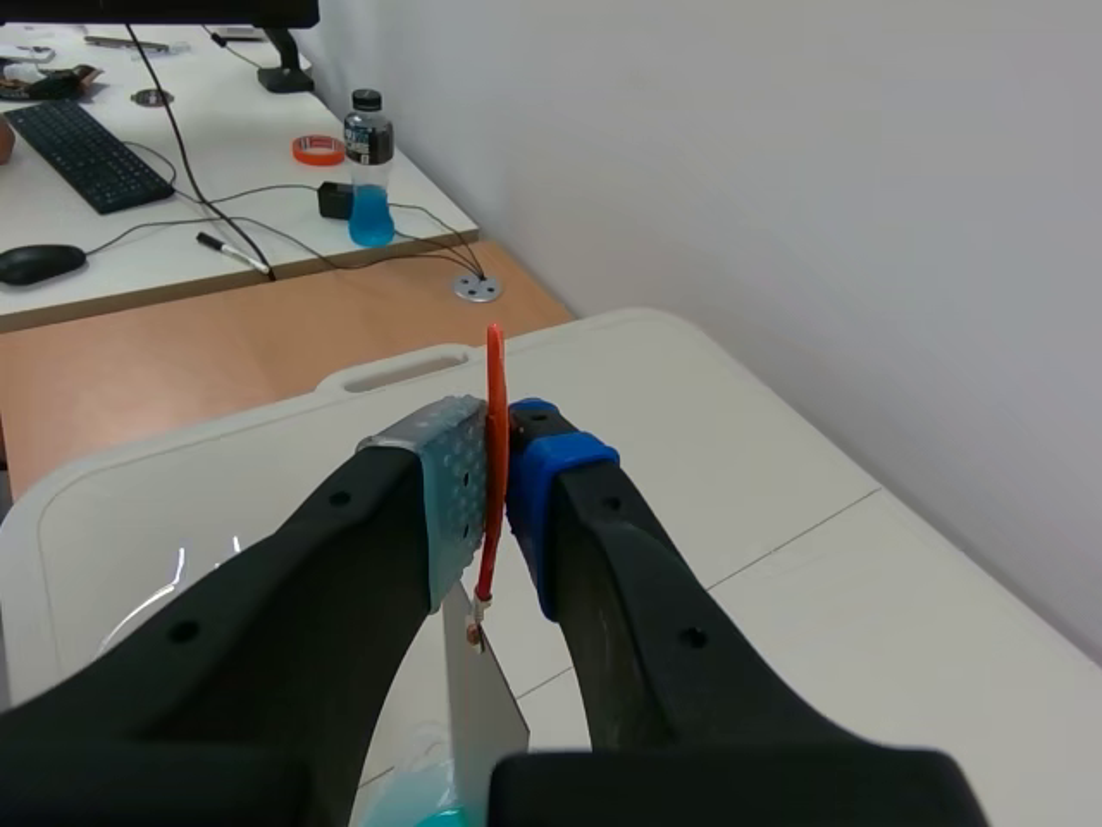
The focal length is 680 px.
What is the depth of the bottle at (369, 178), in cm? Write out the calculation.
True span ≈ 22.5 cm
Edges: (369, 90), (369, 245)
Span in the image = 245 - 90 = 155 px
Distance from the camera = focal length · true span / span in the image = 680 · 22.5 / 155 = 98.7 cm
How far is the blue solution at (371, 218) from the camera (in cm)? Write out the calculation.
True span ≈ 9.0 cm
Edges: (371, 186), (371, 247)
Span in the image = 247 - 186 = 61 px
Distance from the camera = focal length · true span / span in the image = 680 · 9.0 / 61 = 100.3 cm
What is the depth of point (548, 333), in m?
0.591
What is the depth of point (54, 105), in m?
1.193
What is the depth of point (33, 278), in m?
0.855
